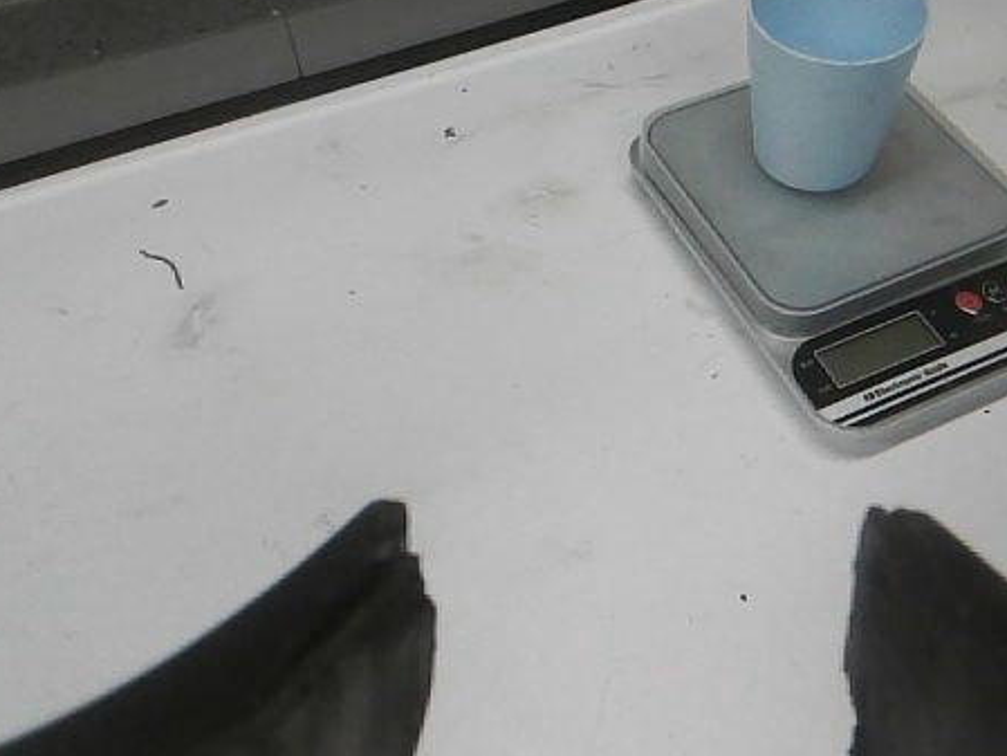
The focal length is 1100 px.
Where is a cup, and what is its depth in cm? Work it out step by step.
Pixel: (837, 19)
Endpoints: (750, 72), (909, 72)
Size in the image = 909 − 750 = 159 px
Real size ≈ 6.5 cm
Distance from the camera = focal length × real size / size in the image = 1100 × 6.5 / 159 = 45.0 cm
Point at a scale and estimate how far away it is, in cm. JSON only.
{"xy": [902, 294], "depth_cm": 48.1}
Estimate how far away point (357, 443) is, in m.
0.458
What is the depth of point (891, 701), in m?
0.107
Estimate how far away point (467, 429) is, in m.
0.463
